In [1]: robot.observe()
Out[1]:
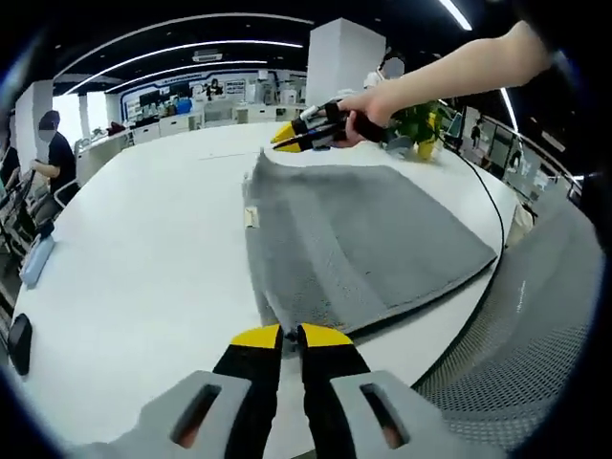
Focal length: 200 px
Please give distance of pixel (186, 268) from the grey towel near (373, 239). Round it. Somewhere around 9 inches.
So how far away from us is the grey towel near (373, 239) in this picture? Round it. That's 9 inches.
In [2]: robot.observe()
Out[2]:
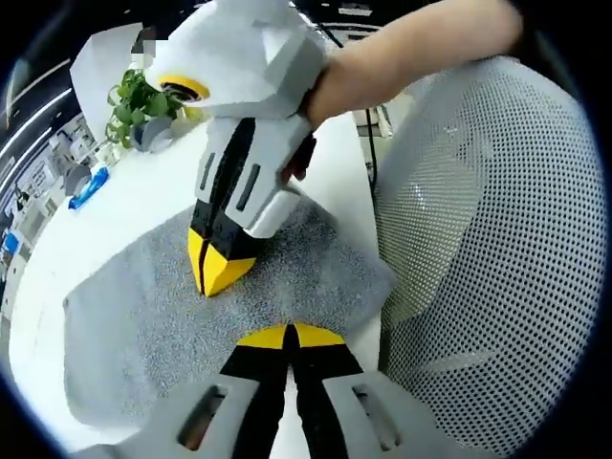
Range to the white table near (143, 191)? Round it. About 11 inches.
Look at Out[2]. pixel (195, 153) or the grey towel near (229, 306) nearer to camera The grey towel near (229, 306) sits closer.
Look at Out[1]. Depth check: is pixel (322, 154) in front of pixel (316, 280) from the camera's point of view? No
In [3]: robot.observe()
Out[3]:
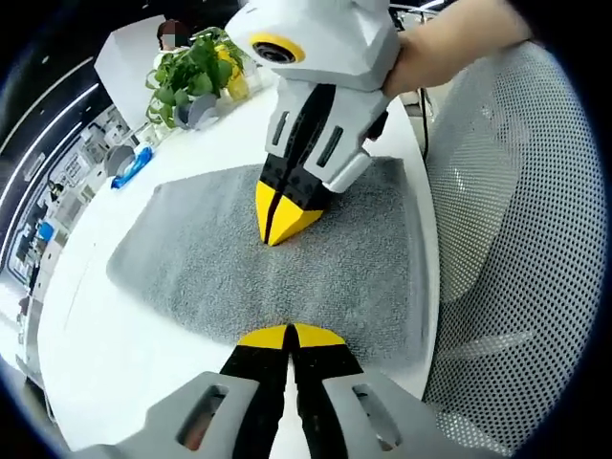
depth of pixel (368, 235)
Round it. Somewhere near 6 inches.
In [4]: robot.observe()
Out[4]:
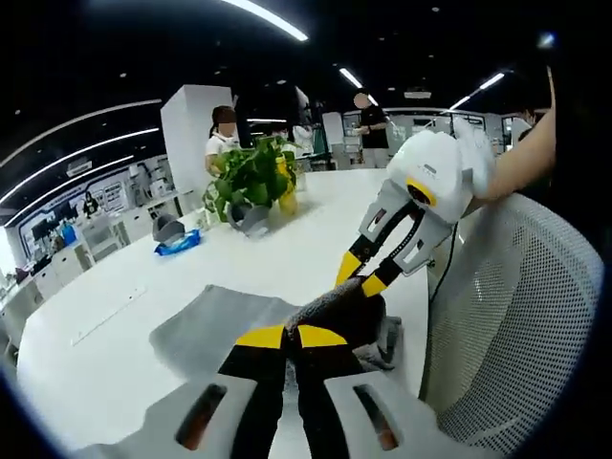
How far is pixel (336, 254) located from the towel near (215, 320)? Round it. The distance is about 11 inches.
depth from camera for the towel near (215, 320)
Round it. 12 inches.
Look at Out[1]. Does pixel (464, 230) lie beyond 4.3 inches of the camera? Yes
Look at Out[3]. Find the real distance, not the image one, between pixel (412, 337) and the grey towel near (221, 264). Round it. Just about 6 inches.
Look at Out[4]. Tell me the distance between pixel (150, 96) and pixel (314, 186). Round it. roughly 154 inches
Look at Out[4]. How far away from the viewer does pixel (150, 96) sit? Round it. Maybe 93 inches.
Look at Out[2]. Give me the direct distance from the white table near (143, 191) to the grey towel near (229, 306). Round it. The distance is about 11 inches.
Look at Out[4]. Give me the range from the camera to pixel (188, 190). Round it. It's roughly 118 inches from the lens.
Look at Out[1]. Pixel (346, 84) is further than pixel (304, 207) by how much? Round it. Just about 94 inches.
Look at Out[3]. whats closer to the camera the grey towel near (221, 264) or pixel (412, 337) Pixel (412, 337), I think.
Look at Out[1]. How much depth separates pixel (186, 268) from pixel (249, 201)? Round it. 4 inches behind.
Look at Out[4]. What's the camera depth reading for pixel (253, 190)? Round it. The camera is 25 inches from pixel (253, 190).
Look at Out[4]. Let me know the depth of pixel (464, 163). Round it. Depth: 4 inches.
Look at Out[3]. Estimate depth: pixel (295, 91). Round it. I'd estimate 5 inches.
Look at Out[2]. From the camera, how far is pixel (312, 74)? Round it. The depth is 3 inches.
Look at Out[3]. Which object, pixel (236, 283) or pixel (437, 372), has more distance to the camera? Pixel (236, 283), it's more distant.
